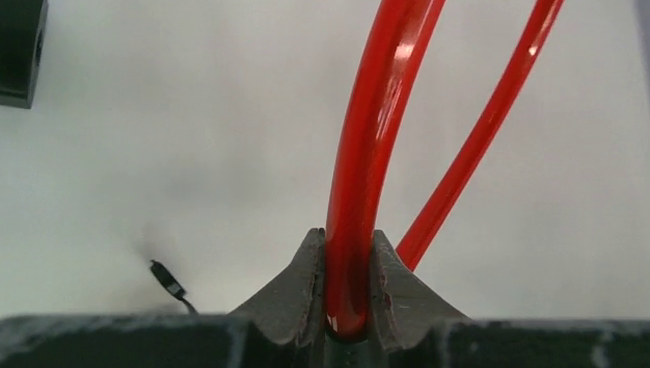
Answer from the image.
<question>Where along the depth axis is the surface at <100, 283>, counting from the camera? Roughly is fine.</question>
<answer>23 cm</answer>
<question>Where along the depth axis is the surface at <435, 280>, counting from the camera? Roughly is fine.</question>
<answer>35 cm</answer>
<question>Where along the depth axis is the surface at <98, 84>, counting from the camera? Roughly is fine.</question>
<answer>24 cm</answer>
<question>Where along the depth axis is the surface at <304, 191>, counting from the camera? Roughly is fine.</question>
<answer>30 cm</answer>
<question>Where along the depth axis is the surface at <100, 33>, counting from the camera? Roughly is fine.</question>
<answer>25 cm</answer>
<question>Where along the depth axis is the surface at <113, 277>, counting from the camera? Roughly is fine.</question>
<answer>23 cm</answer>
